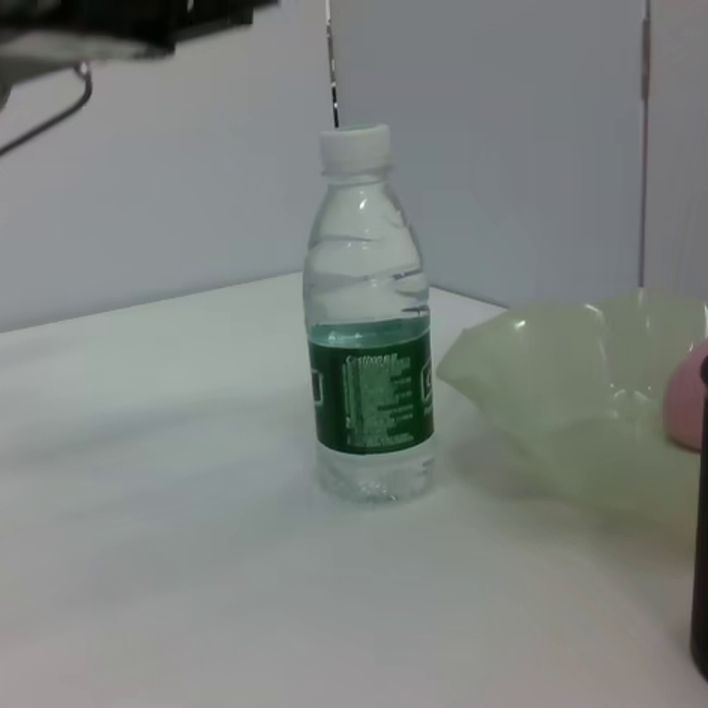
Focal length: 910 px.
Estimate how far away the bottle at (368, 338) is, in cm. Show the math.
Actual span ≈ 17.7 cm
Endpoints: (358, 128), (376, 501)
Span in pixels = √((376 − 358)² + (501 − 128)²) = 373 px
Depth = focal length × actual span / span in pixels = 910 × 17.7 / 373 = 43.2 cm
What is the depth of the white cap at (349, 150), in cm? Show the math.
Actual span ≈ 3.1 cm
Endpoints: (321, 152), (390, 148)
Span in pixels = √((390 − 321)² + (152 − 148)²) = 69 px
Depth = focal length × actual span / span in pixels = 910 × 3.1 / 69 = 40.9 cm
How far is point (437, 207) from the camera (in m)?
0.796
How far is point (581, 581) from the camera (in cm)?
36.8
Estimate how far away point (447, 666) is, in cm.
32.6
